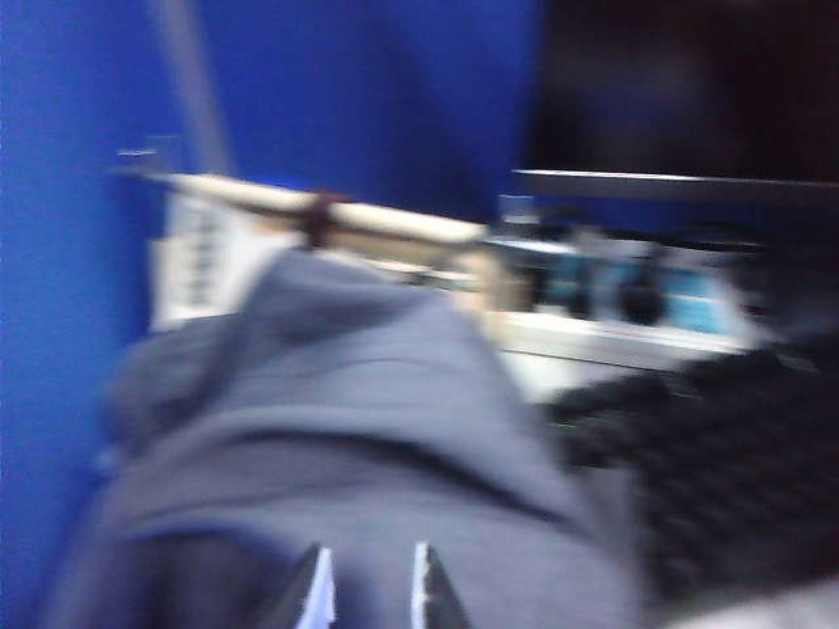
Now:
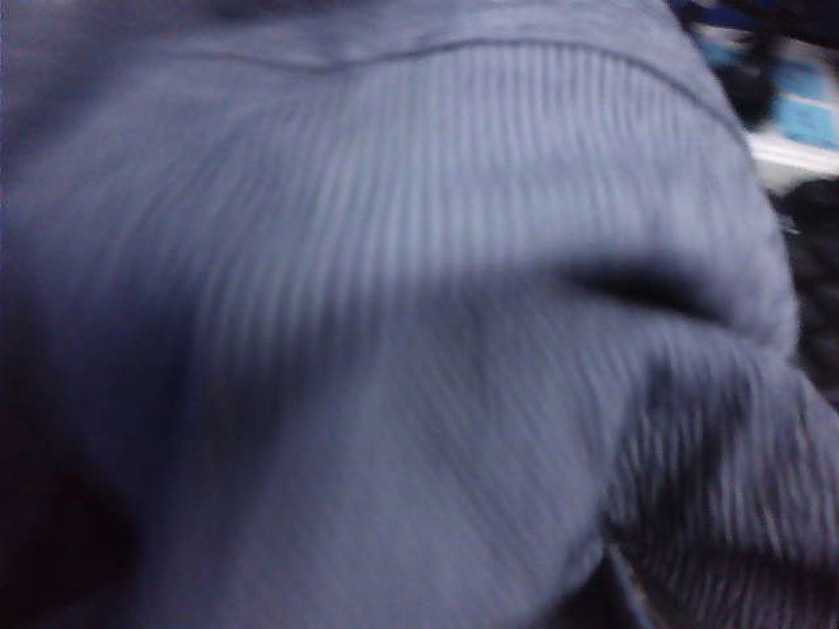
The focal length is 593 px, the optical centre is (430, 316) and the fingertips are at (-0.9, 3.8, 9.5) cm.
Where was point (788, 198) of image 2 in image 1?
[685, 373]
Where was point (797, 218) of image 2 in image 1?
[697, 385]
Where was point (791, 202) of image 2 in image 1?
[688, 375]
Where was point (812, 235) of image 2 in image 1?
[711, 393]
